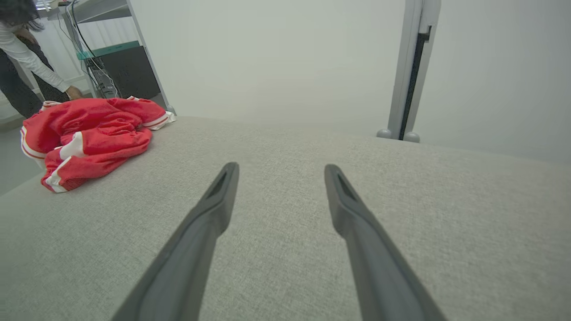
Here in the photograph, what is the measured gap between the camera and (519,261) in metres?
0.161

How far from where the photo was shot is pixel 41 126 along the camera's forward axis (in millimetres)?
351

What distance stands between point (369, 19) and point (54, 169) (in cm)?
68.2

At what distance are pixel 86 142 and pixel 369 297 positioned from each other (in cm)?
42.5

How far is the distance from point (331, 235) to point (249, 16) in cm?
68.3

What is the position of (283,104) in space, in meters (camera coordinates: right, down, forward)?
(-0.006, -0.183, 0.748)

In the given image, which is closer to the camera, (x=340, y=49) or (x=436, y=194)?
(x=436, y=194)

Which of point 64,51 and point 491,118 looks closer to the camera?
point 491,118

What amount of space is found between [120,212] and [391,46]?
620 millimetres

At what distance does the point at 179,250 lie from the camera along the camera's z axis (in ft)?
0.207

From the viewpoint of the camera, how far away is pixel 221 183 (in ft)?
0.304

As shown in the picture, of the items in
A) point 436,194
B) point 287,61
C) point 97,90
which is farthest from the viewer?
point 97,90

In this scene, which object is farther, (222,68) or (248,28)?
(222,68)

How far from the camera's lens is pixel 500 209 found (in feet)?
0.680

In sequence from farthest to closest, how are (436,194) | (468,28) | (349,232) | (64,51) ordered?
(64,51), (468,28), (436,194), (349,232)

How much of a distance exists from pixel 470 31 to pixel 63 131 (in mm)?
804

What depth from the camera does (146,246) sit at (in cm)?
21.6

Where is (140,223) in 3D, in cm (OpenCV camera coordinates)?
(-16.3, 7.4, 24.3)

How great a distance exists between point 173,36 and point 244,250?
3.026 feet

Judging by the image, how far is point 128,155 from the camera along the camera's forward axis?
36.2 cm

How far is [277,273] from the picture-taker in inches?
7.01

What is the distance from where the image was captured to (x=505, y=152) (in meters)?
0.506

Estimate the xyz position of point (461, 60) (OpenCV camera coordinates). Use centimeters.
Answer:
(38.6, -21.2, 46.4)
